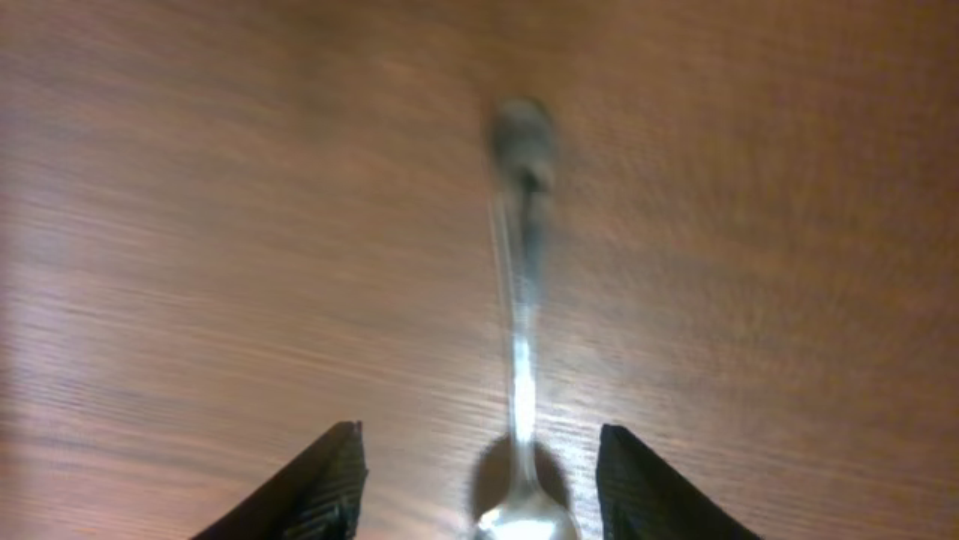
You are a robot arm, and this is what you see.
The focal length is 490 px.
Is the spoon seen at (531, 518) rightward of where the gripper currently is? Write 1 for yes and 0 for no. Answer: 1
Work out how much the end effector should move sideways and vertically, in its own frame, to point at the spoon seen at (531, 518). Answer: right 0.022m; down 0.099m
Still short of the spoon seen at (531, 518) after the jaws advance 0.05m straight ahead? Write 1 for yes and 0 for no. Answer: 1
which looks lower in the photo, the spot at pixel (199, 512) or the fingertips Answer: the spot at pixel (199, 512)
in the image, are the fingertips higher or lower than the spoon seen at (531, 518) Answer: higher
